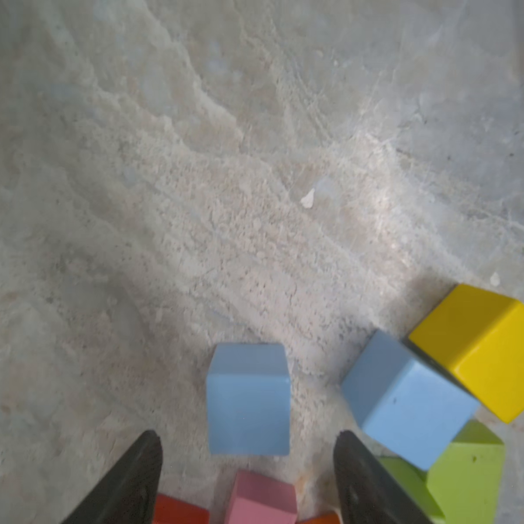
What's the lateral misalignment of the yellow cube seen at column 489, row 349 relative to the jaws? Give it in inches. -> That's 3.1 in right.
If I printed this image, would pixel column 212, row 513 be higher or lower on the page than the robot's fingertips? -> In the image, pixel column 212, row 513 appears lower than the robot's fingertips.
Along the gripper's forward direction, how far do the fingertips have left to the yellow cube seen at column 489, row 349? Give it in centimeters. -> Roughly 1.2 cm.
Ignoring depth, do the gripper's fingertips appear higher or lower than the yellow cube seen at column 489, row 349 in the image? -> The gripper's fingertips are lower in the image.
